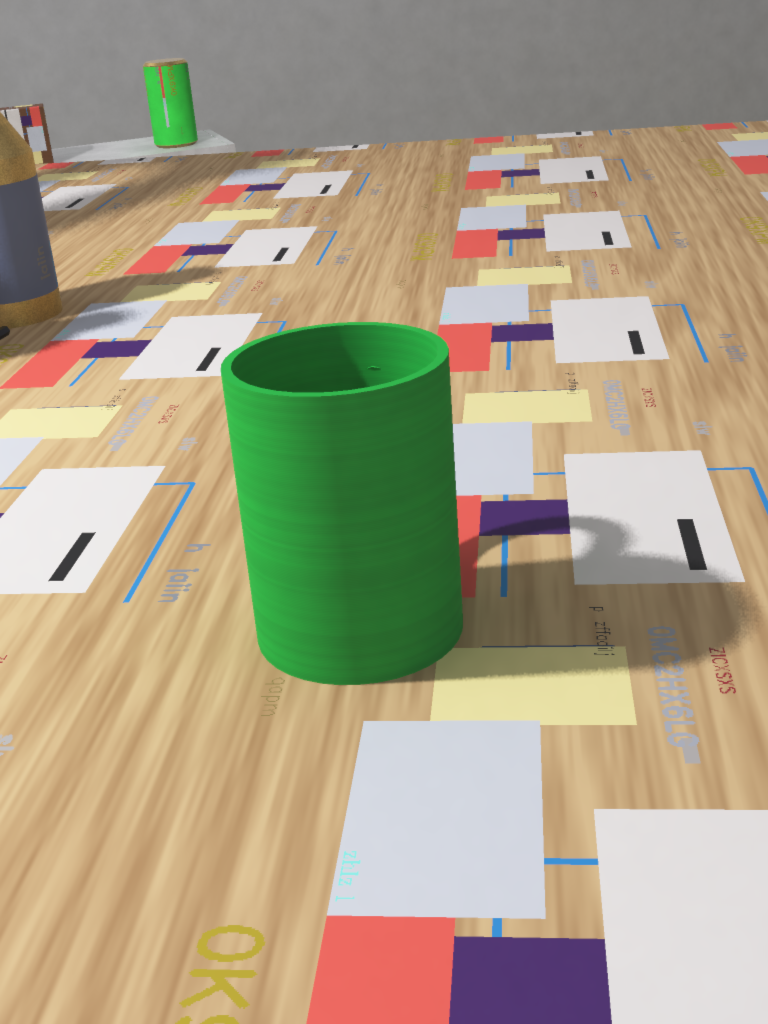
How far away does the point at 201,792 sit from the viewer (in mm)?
324

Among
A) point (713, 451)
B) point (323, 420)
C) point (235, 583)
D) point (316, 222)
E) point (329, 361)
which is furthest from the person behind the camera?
point (316, 222)

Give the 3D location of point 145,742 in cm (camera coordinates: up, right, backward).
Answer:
(-6.5, -6.7, -34.6)

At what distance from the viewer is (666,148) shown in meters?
1.113

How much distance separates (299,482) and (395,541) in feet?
0.107

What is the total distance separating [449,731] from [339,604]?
0.048m

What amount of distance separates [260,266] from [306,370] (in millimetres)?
464

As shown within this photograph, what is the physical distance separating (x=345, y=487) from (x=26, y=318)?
46.4cm

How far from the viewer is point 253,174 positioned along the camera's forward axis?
3.764 feet

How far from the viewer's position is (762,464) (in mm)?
484

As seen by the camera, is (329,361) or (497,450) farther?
(497,450)

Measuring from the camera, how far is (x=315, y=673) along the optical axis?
0.366m

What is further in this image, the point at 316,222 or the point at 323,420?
the point at 316,222

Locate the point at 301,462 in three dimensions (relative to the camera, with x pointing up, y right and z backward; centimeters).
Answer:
(1.3, -2.2, -33.5)

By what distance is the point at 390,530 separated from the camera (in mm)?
345

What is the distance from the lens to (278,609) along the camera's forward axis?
0.363m

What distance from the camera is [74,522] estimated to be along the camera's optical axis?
1.582 feet
